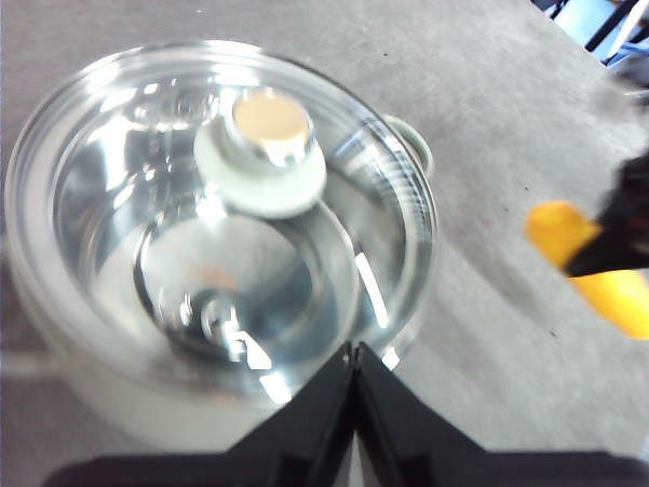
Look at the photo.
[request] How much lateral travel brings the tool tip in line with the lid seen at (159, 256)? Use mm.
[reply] 135 left
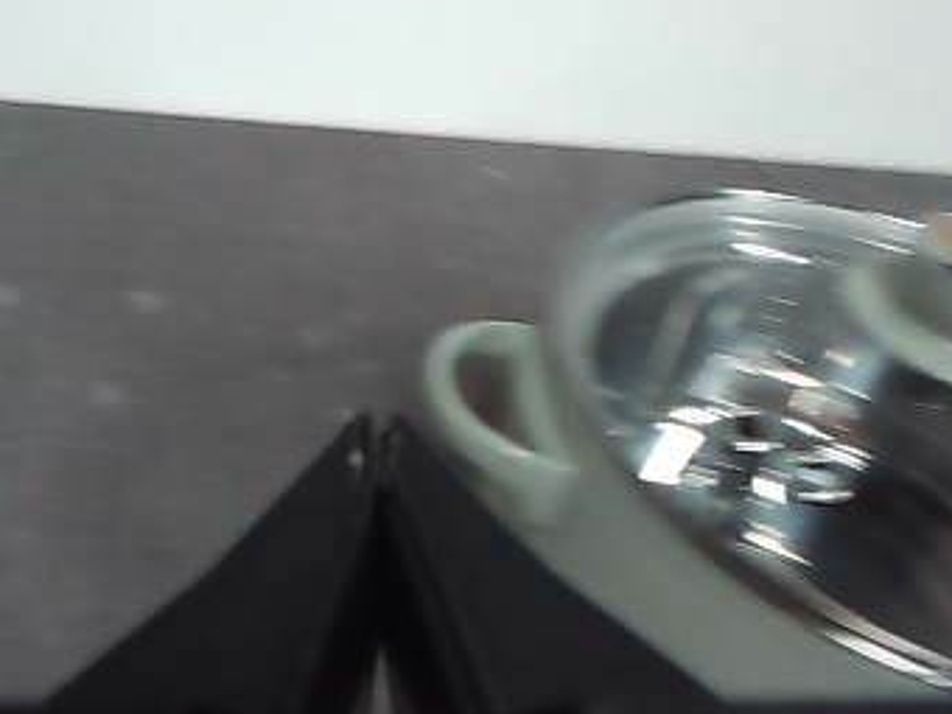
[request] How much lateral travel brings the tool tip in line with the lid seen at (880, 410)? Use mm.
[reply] 155 right
